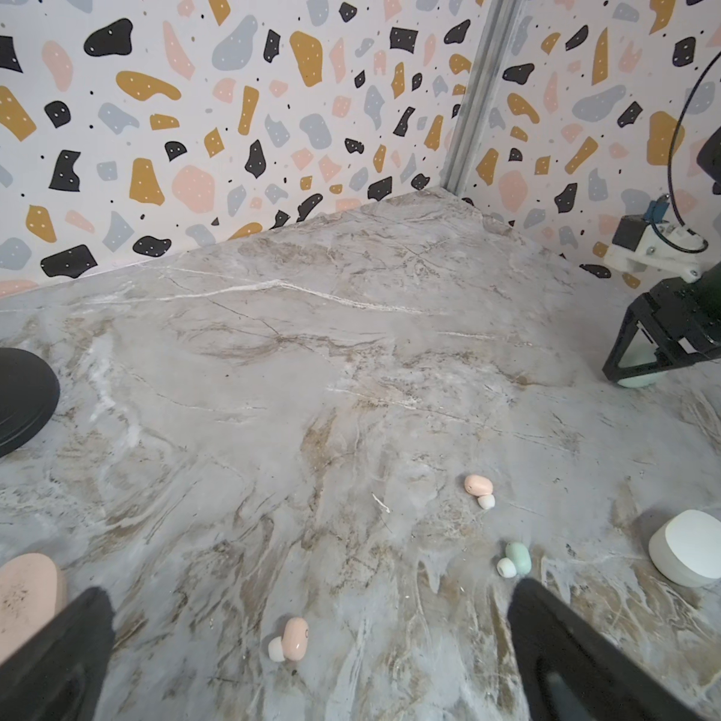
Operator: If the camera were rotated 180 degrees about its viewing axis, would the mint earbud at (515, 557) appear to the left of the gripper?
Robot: yes
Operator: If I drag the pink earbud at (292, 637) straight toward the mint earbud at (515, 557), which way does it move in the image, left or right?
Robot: right
